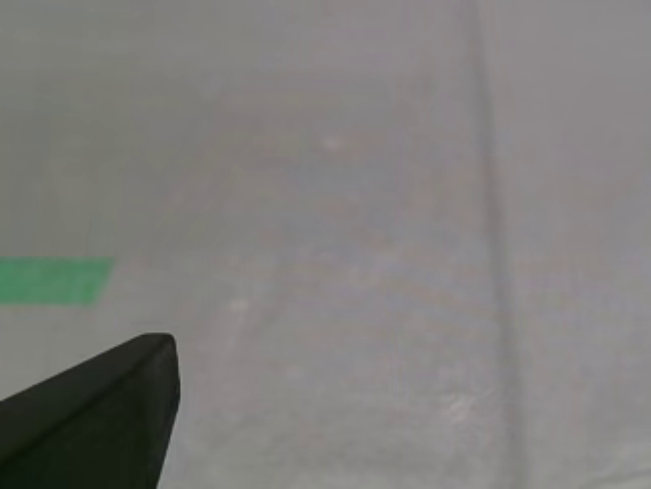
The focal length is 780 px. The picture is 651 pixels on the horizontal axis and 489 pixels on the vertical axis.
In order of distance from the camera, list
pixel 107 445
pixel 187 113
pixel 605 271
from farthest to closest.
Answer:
pixel 187 113 → pixel 605 271 → pixel 107 445

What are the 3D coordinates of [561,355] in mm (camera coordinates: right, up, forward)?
(96, -45, 306)

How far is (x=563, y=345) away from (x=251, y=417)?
0.418ft

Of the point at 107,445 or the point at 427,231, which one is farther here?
the point at 427,231

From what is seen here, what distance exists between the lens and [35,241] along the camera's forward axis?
0.32 metres

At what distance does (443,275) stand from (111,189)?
0.14 metres

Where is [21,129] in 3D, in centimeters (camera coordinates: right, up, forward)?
(-12.7, 4.9, 33.5)

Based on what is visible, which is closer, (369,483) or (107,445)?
(107,445)

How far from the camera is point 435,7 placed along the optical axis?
358 mm

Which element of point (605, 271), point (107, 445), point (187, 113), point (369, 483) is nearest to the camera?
point (107, 445)

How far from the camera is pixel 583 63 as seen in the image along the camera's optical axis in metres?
0.35

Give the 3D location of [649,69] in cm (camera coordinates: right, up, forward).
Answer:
(15.3, 8.3, 35.0)

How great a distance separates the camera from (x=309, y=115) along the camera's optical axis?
1.116 feet

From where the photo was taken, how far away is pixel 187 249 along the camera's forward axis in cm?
32.0

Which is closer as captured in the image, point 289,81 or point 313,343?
point 313,343

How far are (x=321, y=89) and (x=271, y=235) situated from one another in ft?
0.24

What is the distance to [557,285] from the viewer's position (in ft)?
1.04

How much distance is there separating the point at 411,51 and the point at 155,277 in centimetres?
15.2

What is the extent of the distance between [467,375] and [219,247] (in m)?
0.11

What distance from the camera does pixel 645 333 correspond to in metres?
0.31

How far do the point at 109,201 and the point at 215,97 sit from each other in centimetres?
6.4

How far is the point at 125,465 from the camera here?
0.09 meters

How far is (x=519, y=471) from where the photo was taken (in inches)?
11.51
